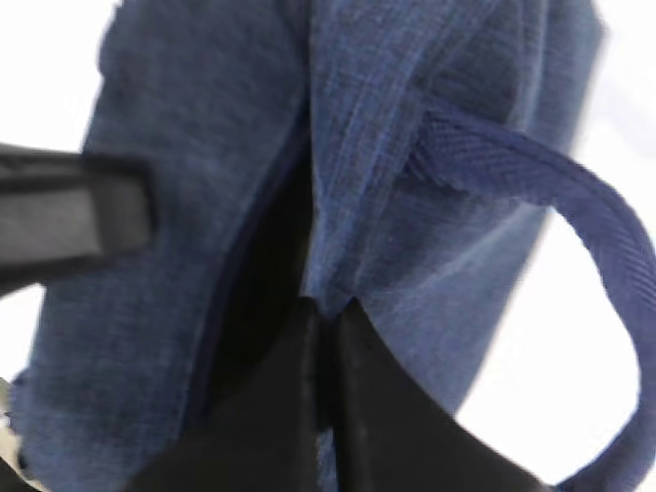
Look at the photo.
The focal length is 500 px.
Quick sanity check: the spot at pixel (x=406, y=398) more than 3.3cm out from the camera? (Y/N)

Y

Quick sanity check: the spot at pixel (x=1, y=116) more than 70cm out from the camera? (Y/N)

N

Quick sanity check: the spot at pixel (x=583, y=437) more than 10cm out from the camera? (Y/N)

Y

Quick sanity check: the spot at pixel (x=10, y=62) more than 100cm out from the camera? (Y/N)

N

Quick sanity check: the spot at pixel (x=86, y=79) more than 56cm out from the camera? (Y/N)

N

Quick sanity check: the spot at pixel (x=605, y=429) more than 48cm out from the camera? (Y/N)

N

